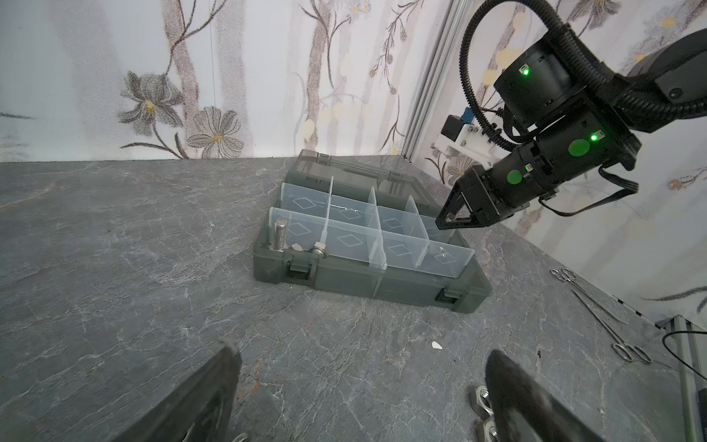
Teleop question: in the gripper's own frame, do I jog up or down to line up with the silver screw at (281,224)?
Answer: down
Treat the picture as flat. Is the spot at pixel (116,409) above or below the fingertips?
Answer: below
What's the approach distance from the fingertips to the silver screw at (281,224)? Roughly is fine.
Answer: 19 centimeters
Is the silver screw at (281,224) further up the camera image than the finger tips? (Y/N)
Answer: Y
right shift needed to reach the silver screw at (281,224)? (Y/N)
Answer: N
